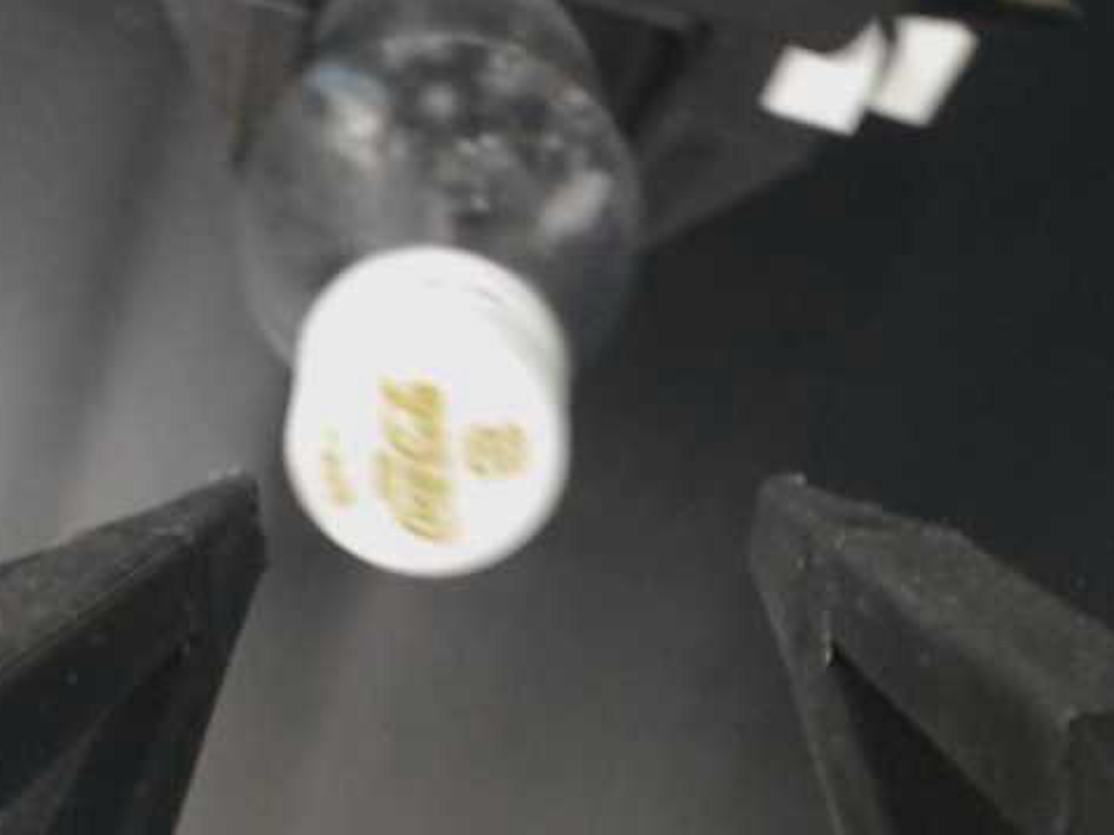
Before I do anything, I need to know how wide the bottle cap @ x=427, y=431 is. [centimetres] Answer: 3.1
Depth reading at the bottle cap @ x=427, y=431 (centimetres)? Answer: 16.8
